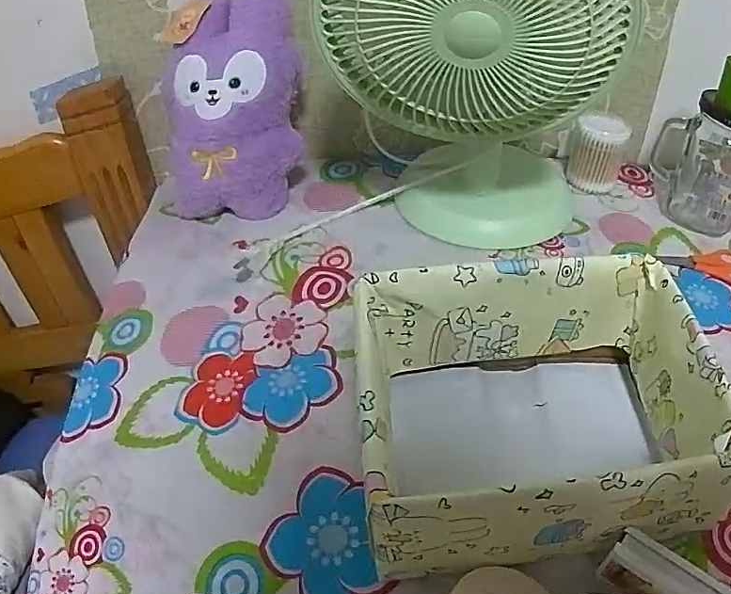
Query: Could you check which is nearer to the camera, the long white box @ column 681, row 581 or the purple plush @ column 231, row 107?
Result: long white box
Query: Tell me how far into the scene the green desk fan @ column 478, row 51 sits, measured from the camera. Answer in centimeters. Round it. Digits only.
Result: 34
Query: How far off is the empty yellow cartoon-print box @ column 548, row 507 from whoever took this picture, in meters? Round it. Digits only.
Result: 0.24
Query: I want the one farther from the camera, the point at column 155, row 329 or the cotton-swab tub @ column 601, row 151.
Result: cotton-swab tub @ column 601, row 151
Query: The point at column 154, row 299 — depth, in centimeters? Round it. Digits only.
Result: 49
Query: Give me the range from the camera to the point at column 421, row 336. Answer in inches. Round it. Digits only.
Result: 14
